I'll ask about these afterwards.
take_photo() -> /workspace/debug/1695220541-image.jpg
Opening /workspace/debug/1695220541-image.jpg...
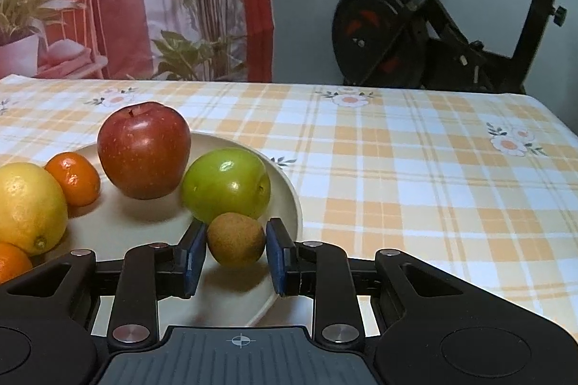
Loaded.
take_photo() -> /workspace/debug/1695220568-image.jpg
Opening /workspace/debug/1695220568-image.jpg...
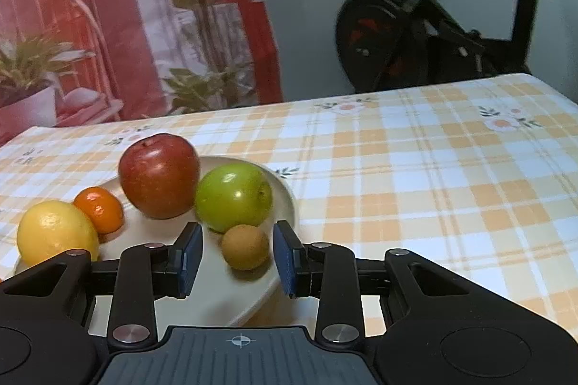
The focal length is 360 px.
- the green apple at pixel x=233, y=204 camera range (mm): 205
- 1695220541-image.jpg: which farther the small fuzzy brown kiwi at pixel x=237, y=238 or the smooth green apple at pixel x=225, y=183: smooth green apple
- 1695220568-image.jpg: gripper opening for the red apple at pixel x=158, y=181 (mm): 58
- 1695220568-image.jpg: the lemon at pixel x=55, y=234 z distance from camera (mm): 191
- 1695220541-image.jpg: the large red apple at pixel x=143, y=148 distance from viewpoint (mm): 195
